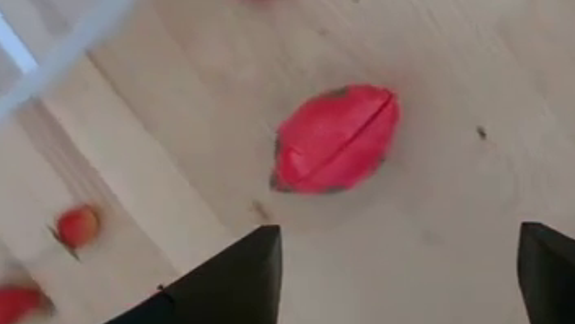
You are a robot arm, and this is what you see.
which farther the surface at (437, 311) vs the large strawberry at (337, 137):
The surface at (437, 311)
the surface at (432, 214) z-depth:
11.0 in
more distant: the surface at (10, 189) or the surface at (522, 17):
The surface at (10, 189)
